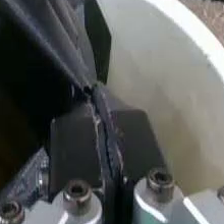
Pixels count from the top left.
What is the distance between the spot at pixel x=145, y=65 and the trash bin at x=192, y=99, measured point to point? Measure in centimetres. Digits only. 4.1
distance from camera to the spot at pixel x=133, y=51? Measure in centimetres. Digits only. 26.3
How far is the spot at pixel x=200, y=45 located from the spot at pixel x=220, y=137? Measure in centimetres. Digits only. 4.8
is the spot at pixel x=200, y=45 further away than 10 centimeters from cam Yes.
